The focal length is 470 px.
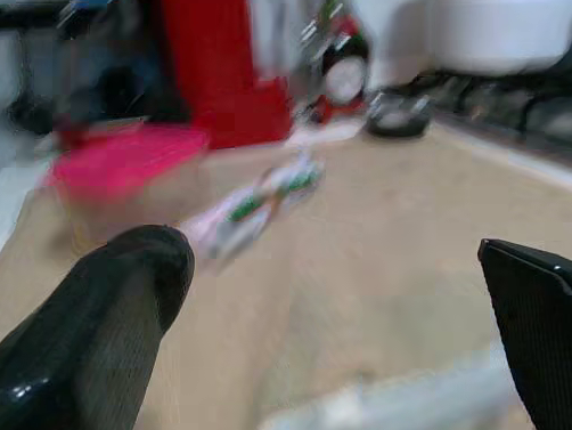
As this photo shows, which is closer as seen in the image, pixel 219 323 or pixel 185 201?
pixel 219 323

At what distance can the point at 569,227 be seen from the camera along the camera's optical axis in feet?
1.015

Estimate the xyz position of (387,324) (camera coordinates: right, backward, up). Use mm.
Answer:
(52, -240, -56)

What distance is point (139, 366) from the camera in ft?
0.254

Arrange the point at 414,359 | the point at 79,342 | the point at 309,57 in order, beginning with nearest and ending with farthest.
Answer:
1. the point at 79,342
2. the point at 414,359
3. the point at 309,57

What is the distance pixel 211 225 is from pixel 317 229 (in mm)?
78

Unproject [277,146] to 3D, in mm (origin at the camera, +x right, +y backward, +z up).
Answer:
(-10, -519, 77)

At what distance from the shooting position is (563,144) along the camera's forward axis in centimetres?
42.3

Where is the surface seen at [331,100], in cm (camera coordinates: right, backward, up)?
(6.4, -65.7, 16.2)

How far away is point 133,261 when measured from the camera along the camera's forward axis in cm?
7.8

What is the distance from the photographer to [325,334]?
237 mm

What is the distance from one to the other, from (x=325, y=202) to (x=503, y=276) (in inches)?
10.87

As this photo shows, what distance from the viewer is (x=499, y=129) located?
482 millimetres

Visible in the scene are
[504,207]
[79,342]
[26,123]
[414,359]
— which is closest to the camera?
[79,342]

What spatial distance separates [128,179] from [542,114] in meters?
0.432

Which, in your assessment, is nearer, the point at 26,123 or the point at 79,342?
the point at 79,342

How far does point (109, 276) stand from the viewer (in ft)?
0.235

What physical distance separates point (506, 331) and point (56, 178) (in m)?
0.272

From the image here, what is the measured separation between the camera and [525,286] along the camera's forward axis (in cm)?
8.4

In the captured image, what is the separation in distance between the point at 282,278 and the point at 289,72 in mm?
437

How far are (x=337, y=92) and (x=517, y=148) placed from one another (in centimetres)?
27.3

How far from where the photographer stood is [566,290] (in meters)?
0.073

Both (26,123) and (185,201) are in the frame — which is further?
(26,123)
